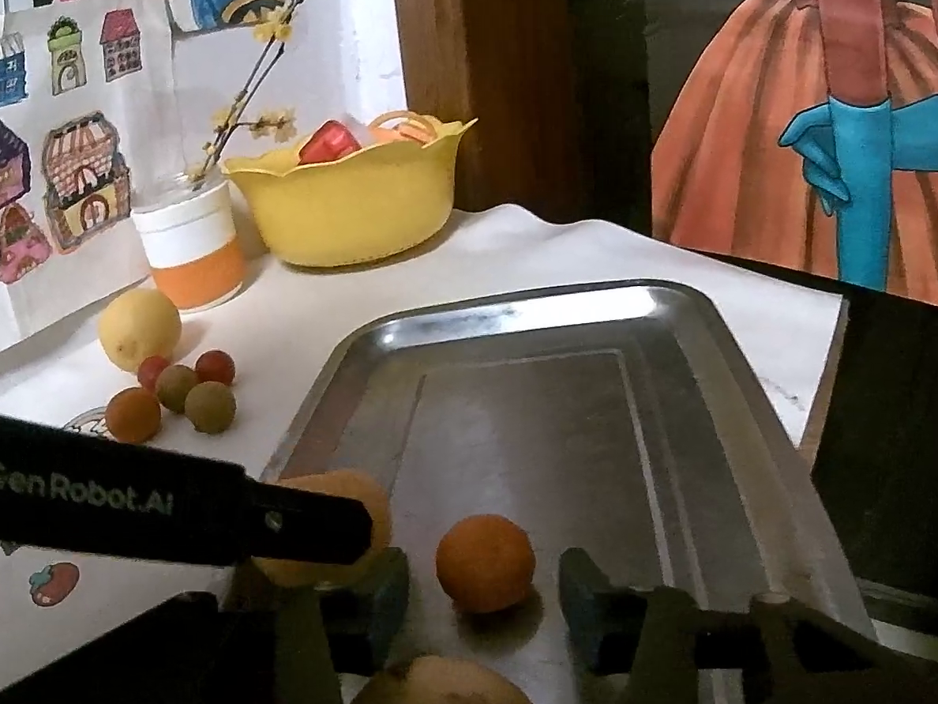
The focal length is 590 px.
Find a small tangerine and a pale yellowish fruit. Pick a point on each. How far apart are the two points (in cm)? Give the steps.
Small tangerine: pixel (485, 564), depth ≈ 16.1 cm
Pale yellowish fruit: pixel (446, 694), depth ≈ 9.9 cm
Gap across the image ≈ 1.3 cm
Depth gap = 16.1 - 9.9 = 6.2 cm
Straight-line distance = √(gap across the image² + depth gap²) = √(1.3² + 6.2²) = 6.3 cm
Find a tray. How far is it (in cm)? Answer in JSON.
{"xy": [517, 303], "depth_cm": 32.2}
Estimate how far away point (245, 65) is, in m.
0.438
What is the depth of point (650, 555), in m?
0.181
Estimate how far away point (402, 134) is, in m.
0.458
